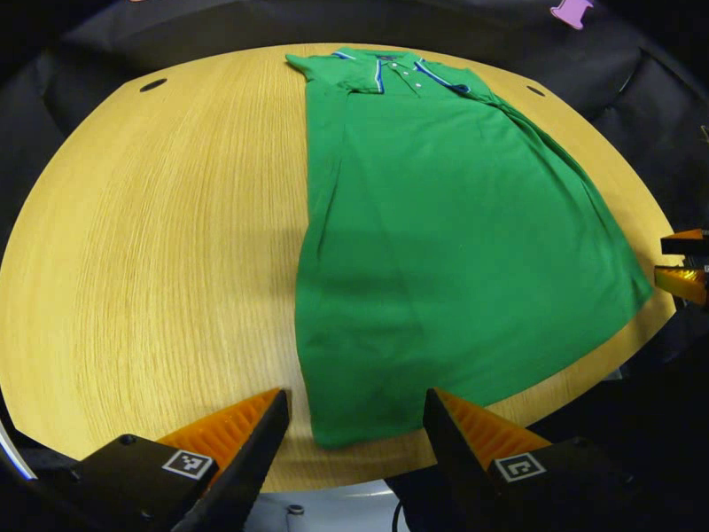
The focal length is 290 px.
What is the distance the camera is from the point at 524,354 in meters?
0.154

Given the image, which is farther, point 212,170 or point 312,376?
point 212,170

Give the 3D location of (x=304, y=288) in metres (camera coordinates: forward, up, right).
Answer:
(0.159, -0.014, -0.029)

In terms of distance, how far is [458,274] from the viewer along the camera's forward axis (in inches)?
6.86

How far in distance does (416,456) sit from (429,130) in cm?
30.8

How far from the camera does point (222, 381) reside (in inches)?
5.21

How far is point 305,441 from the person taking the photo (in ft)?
0.410

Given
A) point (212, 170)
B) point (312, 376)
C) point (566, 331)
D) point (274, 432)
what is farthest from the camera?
point (212, 170)

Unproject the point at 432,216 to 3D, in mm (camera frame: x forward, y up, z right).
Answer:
(194, 40, 55)

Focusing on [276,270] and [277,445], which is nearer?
[277,445]

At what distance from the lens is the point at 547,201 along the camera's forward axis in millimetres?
220

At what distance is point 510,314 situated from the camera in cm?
16.5

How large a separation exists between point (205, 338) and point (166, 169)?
6.76 inches

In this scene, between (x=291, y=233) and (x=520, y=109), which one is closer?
(x=291, y=233)

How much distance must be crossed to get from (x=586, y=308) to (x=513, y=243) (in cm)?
9.1

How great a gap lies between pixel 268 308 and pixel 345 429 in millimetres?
88

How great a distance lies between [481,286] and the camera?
0.564ft

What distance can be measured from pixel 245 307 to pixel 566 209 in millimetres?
295

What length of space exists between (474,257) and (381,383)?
11.2 cm

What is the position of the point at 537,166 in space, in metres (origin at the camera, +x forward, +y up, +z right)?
(0.246, 0.129, 0.198)

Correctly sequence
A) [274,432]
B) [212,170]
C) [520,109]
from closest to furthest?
[274,432]
[212,170]
[520,109]

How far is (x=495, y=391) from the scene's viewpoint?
0.468ft

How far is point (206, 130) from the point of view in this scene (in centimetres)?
22.2
